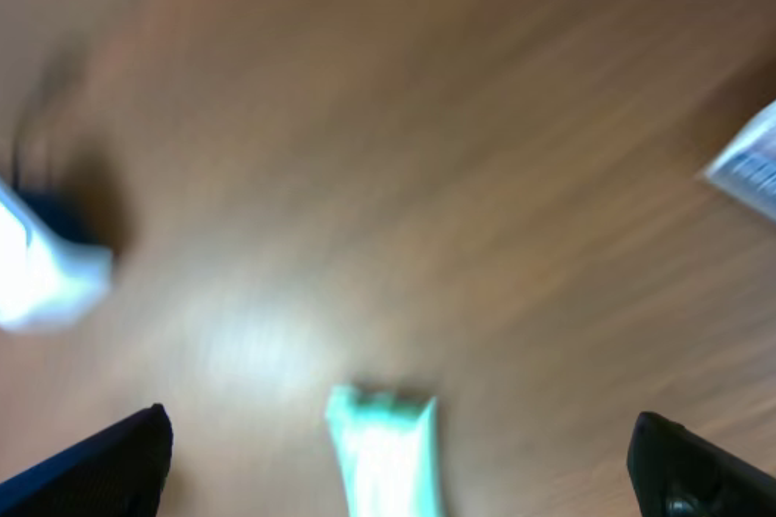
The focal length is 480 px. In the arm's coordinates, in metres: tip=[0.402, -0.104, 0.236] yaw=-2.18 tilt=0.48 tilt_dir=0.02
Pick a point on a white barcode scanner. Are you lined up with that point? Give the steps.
White barcode scanner: at (30, 275)
Spot straight below the gripper: (505, 293)
Error right in the image ≈ -0.375 m
Error up in the image ≈ 0.004 m
Image right, in the arm's axes = (cos(yaw), sin(yaw)) = (cos(-2.18), sin(-2.18)) = (-0.572, -0.820)
Image up, in the arm's axes = (-sin(yaw), cos(yaw)) = (0.820, -0.572)
Move = error right * image right + error up * image up = -0.375 * (-0.572, -0.820) + 0.004 * (0.820, -0.572) = (0.218, 0.305) m
Target = tip + move = (0.402, -0.104) + (0.218, 0.305) = (0.620, 0.201) m
Length of the move = sqrt(0.218^2 + 0.305^2) = 0.375 m
Lined up (within 0.02 m)? 0.375 >= 0.02, so no
